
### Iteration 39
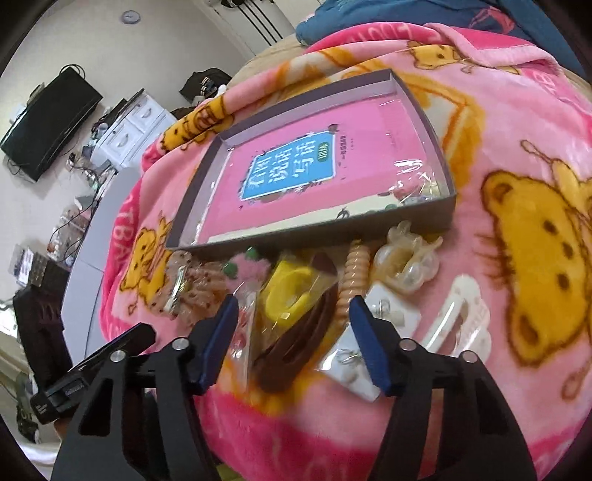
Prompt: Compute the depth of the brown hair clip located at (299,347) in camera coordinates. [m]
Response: 0.145 metres

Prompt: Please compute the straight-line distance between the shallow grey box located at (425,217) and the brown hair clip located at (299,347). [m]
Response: 0.123 metres

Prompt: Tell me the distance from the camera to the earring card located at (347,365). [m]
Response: 0.104 metres


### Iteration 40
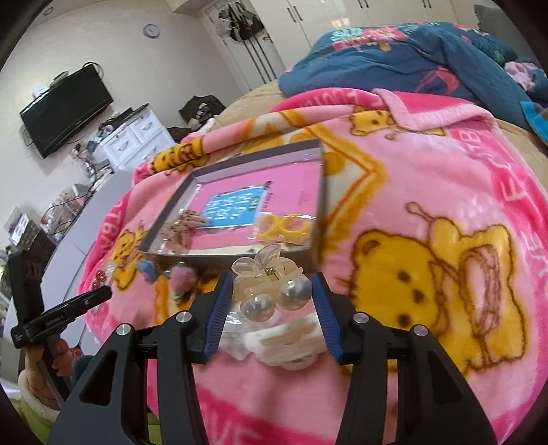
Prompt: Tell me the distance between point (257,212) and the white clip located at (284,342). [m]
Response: 0.201 metres

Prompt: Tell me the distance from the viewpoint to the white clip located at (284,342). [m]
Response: 0.153 metres

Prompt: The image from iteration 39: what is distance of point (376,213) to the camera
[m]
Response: 0.136 metres


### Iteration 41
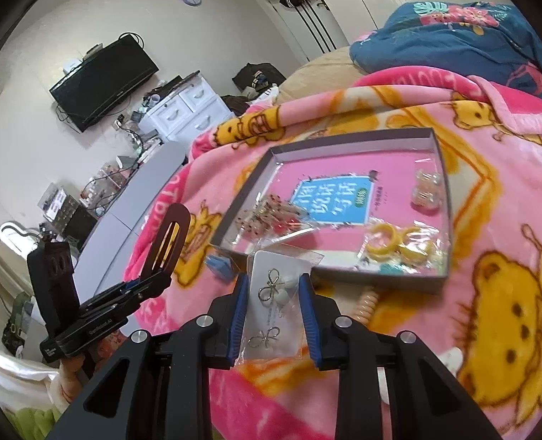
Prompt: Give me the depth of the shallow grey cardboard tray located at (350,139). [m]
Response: 0.324 metres


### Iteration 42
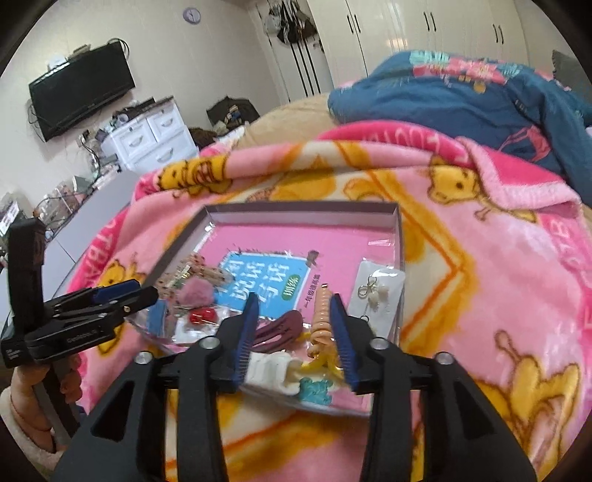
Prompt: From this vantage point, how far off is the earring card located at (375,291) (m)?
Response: 0.170 metres

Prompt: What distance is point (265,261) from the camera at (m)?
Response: 0.282 metres

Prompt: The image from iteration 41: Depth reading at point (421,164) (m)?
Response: 0.249 metres

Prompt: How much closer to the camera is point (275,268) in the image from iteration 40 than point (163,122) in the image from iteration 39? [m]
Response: 1.095 metres

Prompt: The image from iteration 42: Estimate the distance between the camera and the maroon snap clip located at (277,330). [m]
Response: 0.199 metres

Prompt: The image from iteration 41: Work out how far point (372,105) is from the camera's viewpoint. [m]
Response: 0.368 metres

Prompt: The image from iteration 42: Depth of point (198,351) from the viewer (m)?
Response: 0.071 metres

